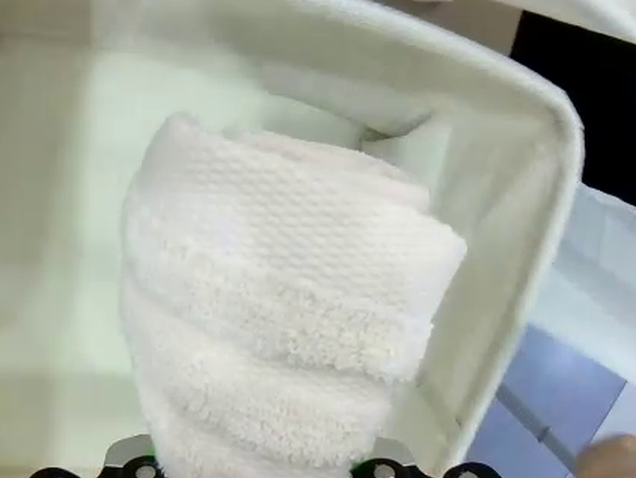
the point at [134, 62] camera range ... 0.214 metres
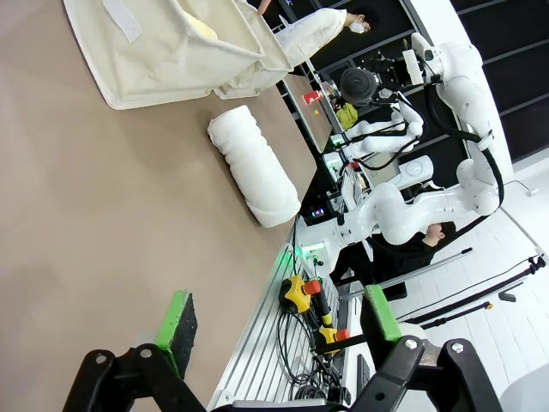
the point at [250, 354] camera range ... 0.619 metres
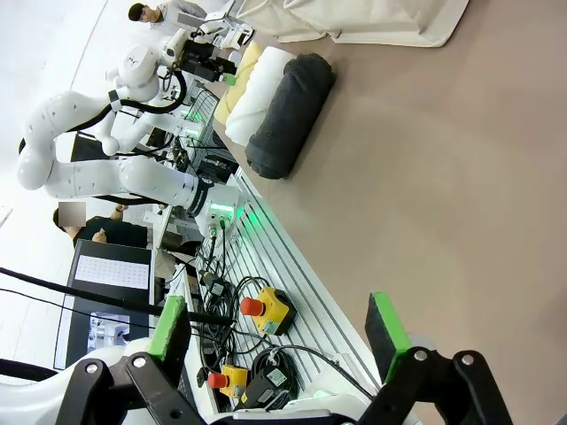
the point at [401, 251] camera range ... 0.299 metres
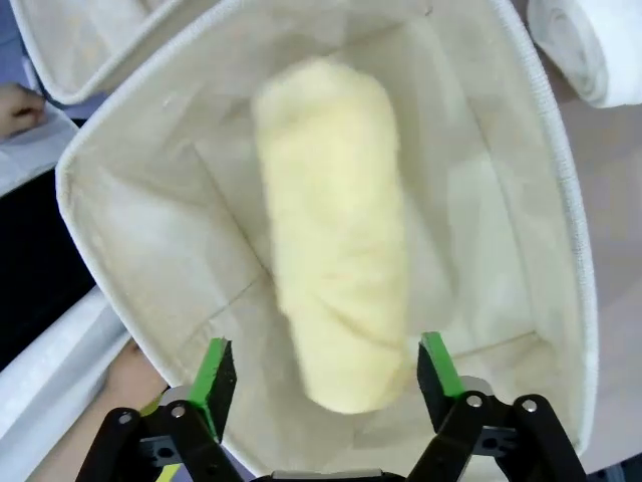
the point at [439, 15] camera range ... 0.179 metres
